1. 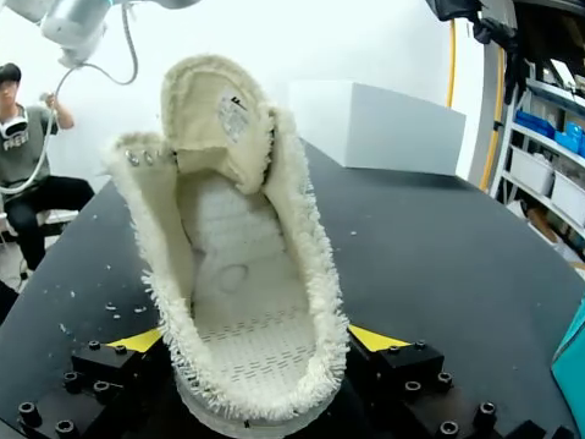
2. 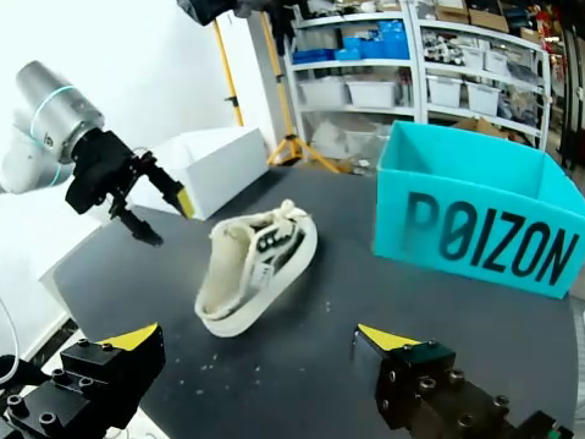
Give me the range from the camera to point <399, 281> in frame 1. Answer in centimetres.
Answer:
That's 17.6cm.
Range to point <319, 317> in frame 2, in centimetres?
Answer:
33.2cm.
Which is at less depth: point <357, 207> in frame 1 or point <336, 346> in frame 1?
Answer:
Should be point <336, 346> in frame 1.
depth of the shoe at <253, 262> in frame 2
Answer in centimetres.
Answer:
Estimated at 33.7cm.
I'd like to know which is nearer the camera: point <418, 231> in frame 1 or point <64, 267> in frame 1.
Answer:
That would be point <64, 267> in frame 1.
